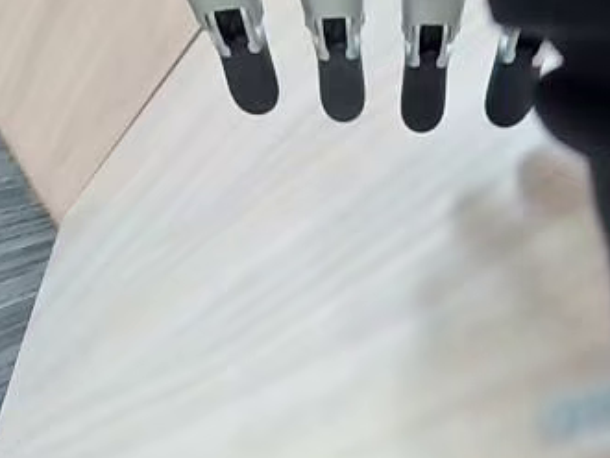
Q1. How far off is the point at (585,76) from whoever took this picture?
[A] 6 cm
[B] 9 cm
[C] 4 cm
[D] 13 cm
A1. [A] 6 cm

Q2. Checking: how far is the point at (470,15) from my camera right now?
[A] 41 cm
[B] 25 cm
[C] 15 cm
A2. [B] 25 cm

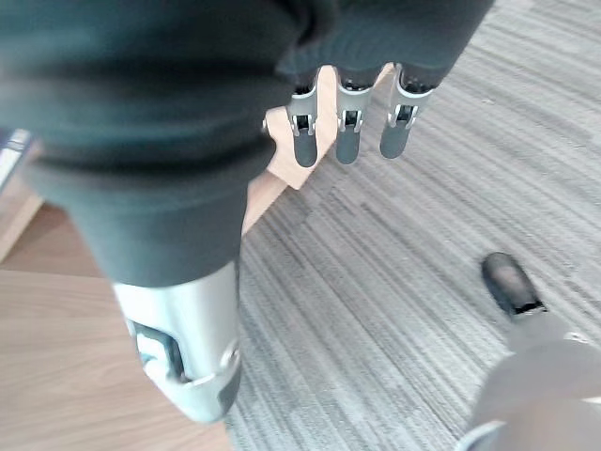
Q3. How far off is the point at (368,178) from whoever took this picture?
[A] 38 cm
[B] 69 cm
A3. [B] 69 cm

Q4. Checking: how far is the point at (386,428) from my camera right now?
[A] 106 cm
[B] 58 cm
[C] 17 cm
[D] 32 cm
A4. [B] 58 cm

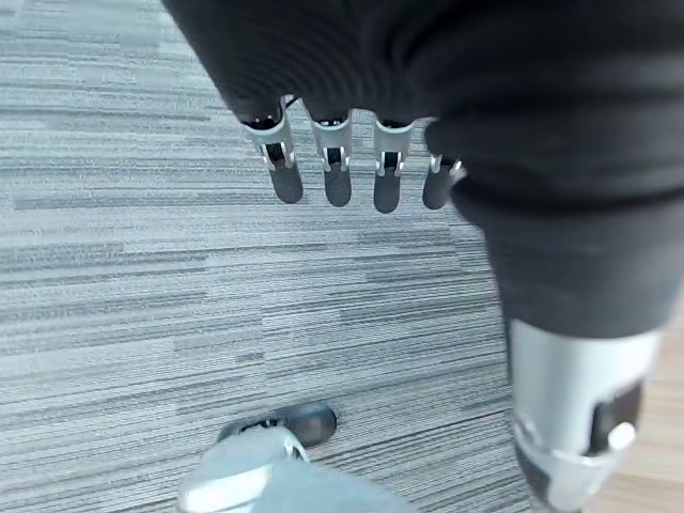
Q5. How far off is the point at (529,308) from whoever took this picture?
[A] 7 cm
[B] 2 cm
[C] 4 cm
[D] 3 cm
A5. [A] 7 cm

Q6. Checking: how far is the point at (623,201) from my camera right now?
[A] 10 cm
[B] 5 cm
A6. [B] 5 cm

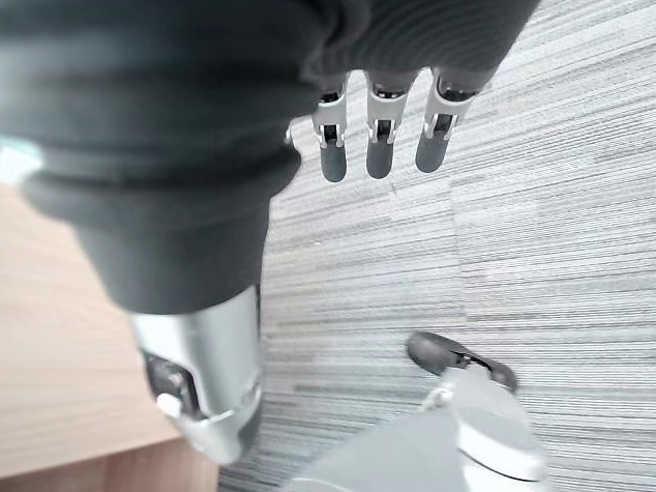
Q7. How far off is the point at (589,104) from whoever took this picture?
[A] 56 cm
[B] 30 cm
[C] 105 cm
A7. [A] 56 cm

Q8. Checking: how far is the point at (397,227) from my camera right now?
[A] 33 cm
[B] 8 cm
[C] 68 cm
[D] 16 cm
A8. [C] 68 cm

